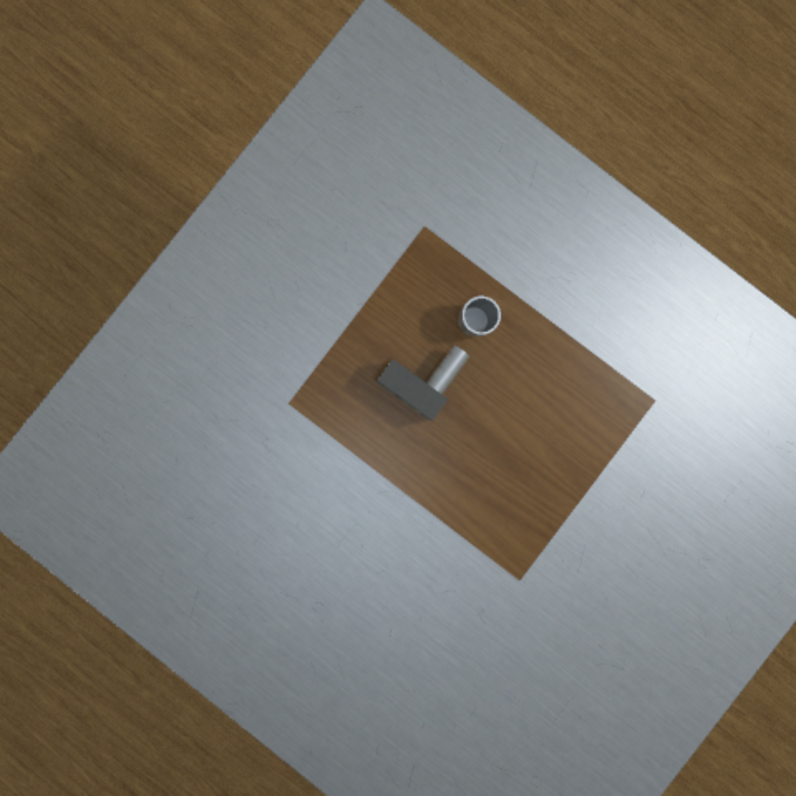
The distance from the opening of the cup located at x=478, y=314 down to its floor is 5.8 cm.
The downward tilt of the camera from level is 85°.
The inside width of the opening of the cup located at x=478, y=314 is 4.5 cm.
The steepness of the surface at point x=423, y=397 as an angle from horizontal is 0°.
